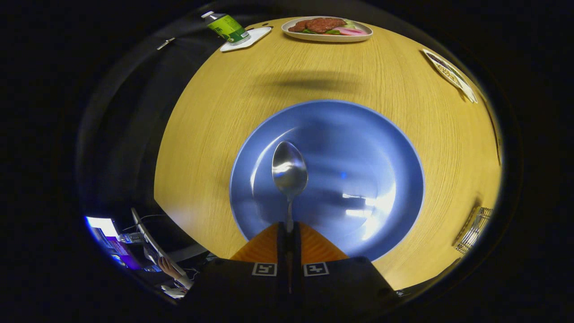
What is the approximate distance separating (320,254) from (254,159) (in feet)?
0.424

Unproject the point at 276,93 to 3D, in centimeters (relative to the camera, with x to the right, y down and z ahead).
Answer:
(-2.1, -12.3, 18.7)

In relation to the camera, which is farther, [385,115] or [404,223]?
[385,115]

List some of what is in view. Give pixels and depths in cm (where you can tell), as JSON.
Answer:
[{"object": "wire cutlery holder", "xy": [474, 228]}, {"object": "round wooden table", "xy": [215, 116], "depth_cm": 21.5}, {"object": "metal spoon", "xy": [289, 169], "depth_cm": 15.4}, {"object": "white coaster", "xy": [254, 37]}, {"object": "patterned dish", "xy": [450, 74]}, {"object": "large blue plate", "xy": [381, 148], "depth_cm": 13.5}]

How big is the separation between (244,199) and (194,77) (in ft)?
1.354

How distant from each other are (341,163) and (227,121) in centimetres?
18.0

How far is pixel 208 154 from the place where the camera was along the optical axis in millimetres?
212

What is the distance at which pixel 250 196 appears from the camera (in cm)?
16.8

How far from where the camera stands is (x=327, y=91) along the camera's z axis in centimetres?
16.7

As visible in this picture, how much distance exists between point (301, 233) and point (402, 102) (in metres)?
0.217

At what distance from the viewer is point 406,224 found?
104 mm

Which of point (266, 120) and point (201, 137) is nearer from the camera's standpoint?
point (266, 120)

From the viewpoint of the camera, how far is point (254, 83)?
20.1cm

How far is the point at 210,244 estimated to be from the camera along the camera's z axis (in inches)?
8.06

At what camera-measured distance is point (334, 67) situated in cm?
16.6

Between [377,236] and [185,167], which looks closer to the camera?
[377,236]

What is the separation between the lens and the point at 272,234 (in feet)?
0.369

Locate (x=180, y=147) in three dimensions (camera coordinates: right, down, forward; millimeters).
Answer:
(-228, -48, 239)
